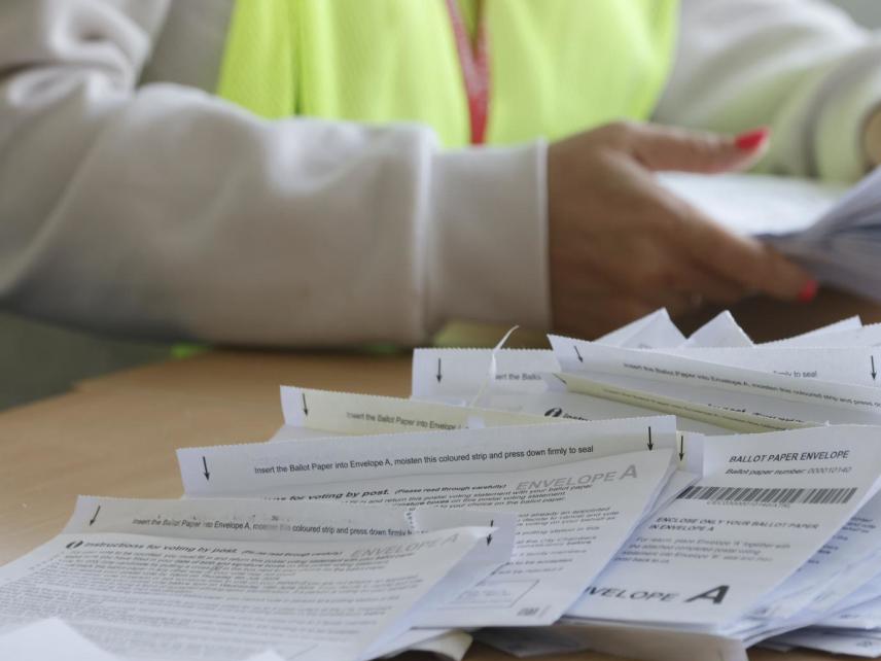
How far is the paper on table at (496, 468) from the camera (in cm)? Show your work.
Edges: (182, 488), (677, 452)
True span ≈ 20.1 cm
Apparent span = √((677 - 182)² + (488 - 452)²) = 496 px
Focal length ≈ 3460 px
Depth = focal length · true span / apparent span = 3460 · 20.1 / 496 = 140.2 cm
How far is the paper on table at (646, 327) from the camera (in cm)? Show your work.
Edges: (596, 343), (666, 310)
True span ≈ 3.3 cm
Apparent span = √((666 - 596)² + (343 - 310)²) = 77 px
Depth = focal length · true span / apparent span = 3460 · 3.3 / 77 = 148.3 cm
